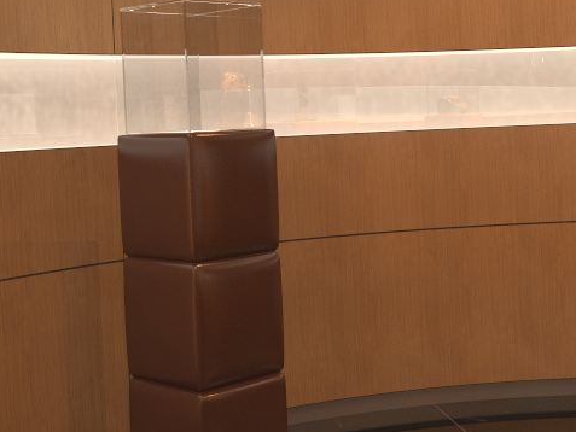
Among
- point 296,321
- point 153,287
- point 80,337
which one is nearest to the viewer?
point 153,287

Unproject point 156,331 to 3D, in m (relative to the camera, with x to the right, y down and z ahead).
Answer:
(-0.51, 0.44, 4.15)

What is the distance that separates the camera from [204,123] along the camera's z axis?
4.03 metres

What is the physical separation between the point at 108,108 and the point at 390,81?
1540mm

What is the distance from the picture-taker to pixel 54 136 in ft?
14.8

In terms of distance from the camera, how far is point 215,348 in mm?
4051

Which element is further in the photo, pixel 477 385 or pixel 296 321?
pixel 477 385

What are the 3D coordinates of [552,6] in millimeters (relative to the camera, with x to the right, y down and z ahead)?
(1378, -1093, 5561)

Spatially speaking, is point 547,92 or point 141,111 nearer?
point 141,111

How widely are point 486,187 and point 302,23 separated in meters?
1.30

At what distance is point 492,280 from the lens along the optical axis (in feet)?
18.6

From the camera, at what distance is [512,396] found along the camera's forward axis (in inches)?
228

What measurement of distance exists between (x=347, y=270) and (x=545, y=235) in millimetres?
1087

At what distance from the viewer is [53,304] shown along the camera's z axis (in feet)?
14.8

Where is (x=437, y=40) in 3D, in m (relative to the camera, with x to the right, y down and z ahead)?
(0.77, -0.91, 5.51)

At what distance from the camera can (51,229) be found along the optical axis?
4.50m

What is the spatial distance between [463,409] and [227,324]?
6.49ft

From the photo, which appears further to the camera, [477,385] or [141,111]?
[477,385]

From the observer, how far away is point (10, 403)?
14.3ft

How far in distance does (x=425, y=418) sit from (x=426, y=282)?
0.68 metres

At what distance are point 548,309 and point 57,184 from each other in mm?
2706

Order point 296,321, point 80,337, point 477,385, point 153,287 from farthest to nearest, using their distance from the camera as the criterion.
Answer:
point 477,385, point 296,321, point 80,337, point 153,287

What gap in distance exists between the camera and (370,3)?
17.7 feet
